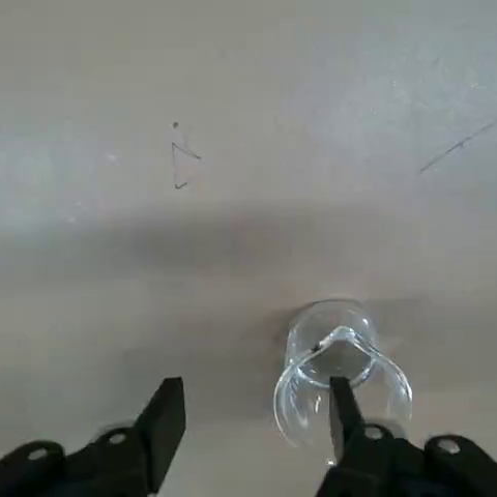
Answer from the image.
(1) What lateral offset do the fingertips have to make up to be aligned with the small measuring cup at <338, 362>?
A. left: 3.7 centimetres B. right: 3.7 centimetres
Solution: B
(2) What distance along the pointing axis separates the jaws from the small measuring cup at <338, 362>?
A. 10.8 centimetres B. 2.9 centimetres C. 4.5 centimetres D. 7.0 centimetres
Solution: C
